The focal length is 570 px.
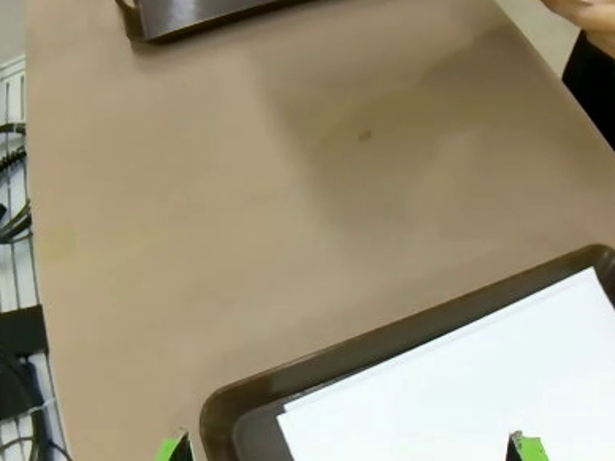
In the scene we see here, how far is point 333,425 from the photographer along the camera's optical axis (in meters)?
0.433

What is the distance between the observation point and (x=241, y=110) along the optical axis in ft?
1.998

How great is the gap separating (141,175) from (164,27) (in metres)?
0.228

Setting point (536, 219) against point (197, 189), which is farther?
point (197, 189)

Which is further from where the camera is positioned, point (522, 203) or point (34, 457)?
point (34, 457)

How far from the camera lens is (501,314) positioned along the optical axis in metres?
0.464

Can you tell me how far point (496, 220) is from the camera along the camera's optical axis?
518mm

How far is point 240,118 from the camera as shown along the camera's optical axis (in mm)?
604

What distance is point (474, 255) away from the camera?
1.650 ft

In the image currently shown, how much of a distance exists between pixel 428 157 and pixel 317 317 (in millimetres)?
199

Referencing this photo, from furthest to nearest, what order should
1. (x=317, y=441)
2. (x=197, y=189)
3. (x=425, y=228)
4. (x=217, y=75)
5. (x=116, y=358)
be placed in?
1. (x=217, y=75)
2. (x=197, y=189)
3. (x=425, y=228)
4. (x=116, y=358)
5. (x=317, y=441)

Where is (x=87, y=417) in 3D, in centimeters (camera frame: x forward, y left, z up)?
(46.0, 19.6, -16.0)

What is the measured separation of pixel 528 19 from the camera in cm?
194.2

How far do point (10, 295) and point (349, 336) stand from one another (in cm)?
48.3

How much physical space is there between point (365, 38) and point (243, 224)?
0.277 metres

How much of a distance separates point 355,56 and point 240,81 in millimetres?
134

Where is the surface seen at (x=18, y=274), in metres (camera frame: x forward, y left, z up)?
(0.703, 0.390, -0.052)

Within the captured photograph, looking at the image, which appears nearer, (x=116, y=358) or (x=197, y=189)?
(x=116, y=358)

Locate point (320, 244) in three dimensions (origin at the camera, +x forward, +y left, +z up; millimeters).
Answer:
(521, -12, -13)

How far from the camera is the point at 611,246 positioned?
0.463 metres

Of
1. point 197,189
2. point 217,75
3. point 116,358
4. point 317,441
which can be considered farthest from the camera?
point 217,75

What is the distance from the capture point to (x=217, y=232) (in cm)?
53.7

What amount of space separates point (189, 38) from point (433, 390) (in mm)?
502
